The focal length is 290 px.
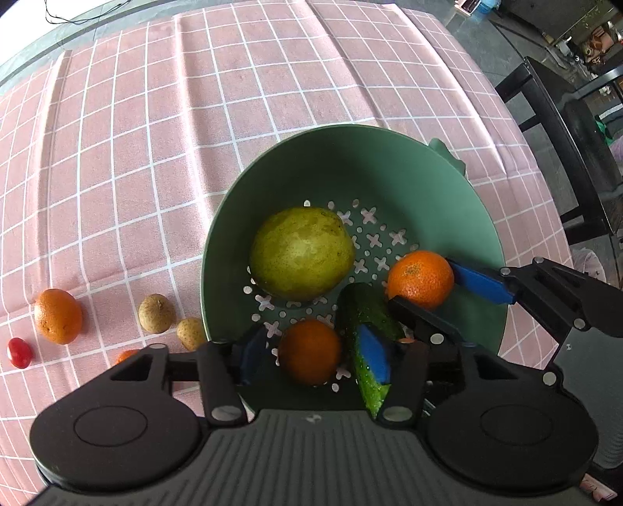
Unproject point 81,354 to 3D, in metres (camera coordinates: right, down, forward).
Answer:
(-0.191, 0.078, 0.173)

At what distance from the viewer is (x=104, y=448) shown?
4.0cm

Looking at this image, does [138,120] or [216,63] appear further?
[216,63]

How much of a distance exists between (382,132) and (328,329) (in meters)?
0.13

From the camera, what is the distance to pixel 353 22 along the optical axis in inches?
11.86

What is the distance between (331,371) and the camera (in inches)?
6.84

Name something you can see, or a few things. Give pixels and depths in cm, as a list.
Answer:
- green colander [393,156]: 18.7 cm
- bench [156,136]: 21.8 cm
- orange [310,351]: 17.1 cm
- cucumber [361,313]: 18.7 cm
- large yellow-green fruit [302,253]: 16.6 cm

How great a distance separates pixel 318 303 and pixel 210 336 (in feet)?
0.36

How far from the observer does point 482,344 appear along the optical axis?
0.565ft

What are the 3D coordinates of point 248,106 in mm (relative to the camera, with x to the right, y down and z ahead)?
(-61, -145, 242)

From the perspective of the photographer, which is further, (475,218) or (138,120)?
(138,120)

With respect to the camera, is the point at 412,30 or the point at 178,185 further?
the point at 412,30

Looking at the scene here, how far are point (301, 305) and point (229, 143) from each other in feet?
0.50

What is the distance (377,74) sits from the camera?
0.938 feet

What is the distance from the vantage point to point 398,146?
179 millimetres

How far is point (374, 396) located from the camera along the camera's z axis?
0.448 feet

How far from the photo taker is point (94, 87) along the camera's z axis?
0.690 ft

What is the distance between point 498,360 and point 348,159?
0.16 meters
